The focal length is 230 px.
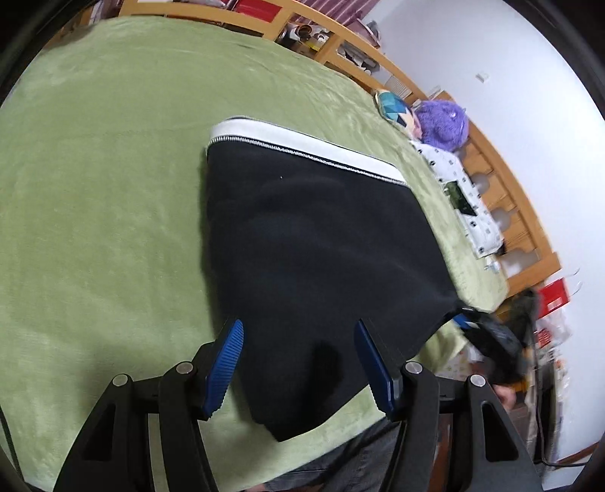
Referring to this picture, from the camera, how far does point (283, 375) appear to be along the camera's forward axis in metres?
0.143

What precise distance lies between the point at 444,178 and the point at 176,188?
1.128 metres

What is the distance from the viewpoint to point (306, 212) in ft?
0.722

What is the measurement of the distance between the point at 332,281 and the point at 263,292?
0.208ft

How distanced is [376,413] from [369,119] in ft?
2.918

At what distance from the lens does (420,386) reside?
0.065 metres

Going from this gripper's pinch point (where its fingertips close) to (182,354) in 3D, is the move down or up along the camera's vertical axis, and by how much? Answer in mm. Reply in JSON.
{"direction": "down", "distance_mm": 37}

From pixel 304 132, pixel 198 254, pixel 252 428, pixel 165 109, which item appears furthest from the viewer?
pixel 304 132

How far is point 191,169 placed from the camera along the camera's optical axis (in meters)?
0.232

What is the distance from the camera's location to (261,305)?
16.0cm

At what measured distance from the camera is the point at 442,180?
0.908m

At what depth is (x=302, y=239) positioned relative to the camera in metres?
0.202

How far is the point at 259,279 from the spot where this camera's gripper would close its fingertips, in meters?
0.053

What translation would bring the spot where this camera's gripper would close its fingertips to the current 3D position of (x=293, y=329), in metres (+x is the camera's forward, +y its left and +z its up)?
(0.029, 0.003, -0.013)

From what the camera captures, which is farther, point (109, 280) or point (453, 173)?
point (453, 173)

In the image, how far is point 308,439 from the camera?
172 millimetres

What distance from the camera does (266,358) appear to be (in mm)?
146

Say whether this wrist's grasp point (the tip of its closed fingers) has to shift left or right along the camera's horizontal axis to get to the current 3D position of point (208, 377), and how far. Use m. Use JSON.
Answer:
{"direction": "left", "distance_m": 0.033}

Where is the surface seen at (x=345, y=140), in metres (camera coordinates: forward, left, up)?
(0.494, -0.112, 0.290)

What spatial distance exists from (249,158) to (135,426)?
238 mm

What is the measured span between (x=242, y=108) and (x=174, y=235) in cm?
29.6

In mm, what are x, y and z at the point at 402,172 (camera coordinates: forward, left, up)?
(616, -313, 273)

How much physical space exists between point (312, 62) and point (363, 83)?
1.260 feet

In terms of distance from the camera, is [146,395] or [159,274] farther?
[159,274]

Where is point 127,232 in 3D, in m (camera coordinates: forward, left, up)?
(0.167, 0.153, 0.027)

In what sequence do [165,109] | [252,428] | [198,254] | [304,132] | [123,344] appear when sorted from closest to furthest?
[123,344], [252,428], [198,254], [165,109], [304,132]

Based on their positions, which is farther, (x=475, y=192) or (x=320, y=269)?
(x=475, y=192)
